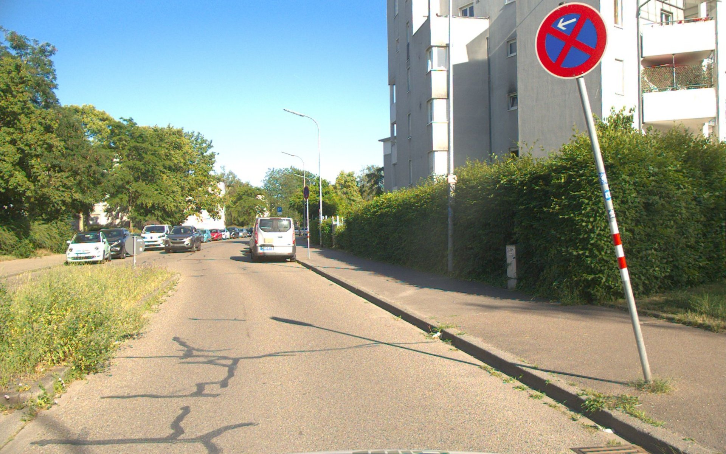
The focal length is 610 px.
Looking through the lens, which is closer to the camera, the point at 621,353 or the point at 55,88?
the point at 621,353

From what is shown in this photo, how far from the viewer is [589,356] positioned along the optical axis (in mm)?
6429

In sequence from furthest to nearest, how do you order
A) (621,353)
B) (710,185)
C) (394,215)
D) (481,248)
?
(394,215) > (481,248) > (710,185) > (621,353)

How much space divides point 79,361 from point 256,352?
2027 mm

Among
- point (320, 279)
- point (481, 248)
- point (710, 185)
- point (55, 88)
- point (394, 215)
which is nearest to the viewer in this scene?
point (710, 185)

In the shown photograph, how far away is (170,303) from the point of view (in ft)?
40.3

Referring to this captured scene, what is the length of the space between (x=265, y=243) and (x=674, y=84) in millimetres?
19001

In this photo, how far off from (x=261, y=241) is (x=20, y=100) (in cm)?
1340

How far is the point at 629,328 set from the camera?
25.4 feet

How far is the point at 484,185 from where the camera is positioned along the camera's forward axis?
14.6 m

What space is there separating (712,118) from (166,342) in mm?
26099

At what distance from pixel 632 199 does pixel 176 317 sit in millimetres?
7697

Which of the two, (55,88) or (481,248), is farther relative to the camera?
(55,88)

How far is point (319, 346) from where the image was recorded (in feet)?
26.0

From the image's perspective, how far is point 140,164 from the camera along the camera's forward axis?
64.3 m

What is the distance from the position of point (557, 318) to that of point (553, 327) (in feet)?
2.10

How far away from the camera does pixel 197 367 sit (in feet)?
22.5

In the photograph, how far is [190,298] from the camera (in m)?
13.2

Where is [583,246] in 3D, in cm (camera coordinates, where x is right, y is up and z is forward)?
(356, -37, 1013)

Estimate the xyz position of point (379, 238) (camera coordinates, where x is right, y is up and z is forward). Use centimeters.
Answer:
(43, -55, 2408)

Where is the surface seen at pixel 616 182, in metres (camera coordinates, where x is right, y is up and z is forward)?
(4.02, 0.64, 9.90)

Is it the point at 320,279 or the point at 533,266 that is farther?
the point at 320,279

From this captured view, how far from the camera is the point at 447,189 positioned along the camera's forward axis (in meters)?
16.8
